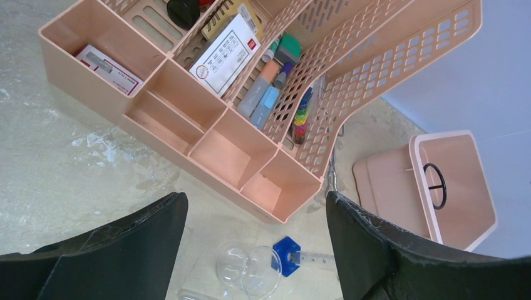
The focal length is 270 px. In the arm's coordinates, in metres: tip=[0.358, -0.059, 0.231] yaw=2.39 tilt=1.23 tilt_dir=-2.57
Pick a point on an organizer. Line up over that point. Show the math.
Organizer: at (172, 112)
Going straight down, the gripper lands at: (157, 220)
Error right in the image: about -0.013 m, after correcting for the viewing angle (in raw pixels, the point is right of the landing spot)
Error up in the image: about 0.112 m
Image right, in the arm's axes = (cos(yaw), sin(yaw)) = (cos(2.39), sin(2.39)) = (-0.731, 0.683)
Image up, in the arm's axes = (-sin(yaw), cos(yaw)) = (-0.683, -0.731)
Move = error right * image right + error up * image up = -0.013 * (-0.731, 0.683) + 0.112 * (-0.683, -0.731) = (-0.067, -0.091) m
New position = tip + move = (0.358, -0.059) + (-0.067, -0.091) = (0.291, -0.150) m
Distance to move = sqrt((-0.067)^2 + (-0.091)^2) = 0.113 m
Lined up before the move (within 0.02 m)? 0.113 >= 0.02, so no
